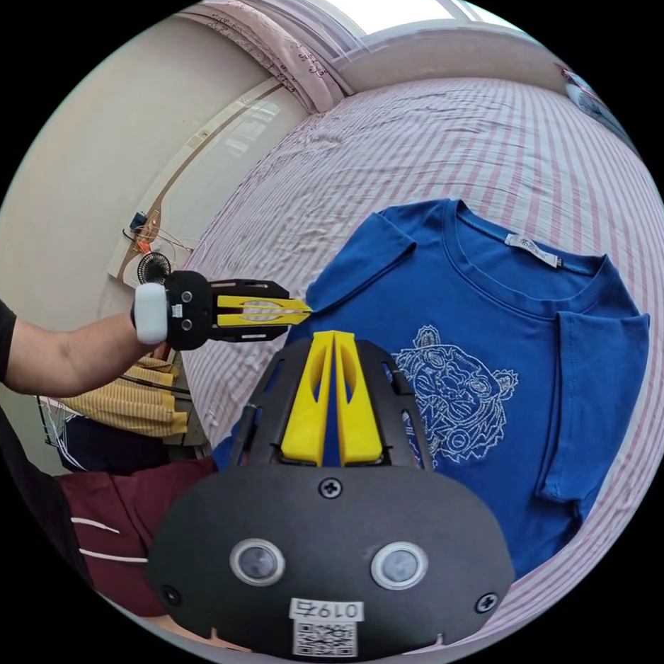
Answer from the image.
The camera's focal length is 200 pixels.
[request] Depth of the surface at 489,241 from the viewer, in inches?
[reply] 8.0 in
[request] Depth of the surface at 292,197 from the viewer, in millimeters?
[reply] 611 mm
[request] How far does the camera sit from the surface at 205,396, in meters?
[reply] 0.515 m
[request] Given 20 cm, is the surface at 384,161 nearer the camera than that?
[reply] Nope
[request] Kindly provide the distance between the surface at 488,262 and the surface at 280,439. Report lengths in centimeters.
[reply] 29.0 cm
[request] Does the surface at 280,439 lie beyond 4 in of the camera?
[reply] Nope
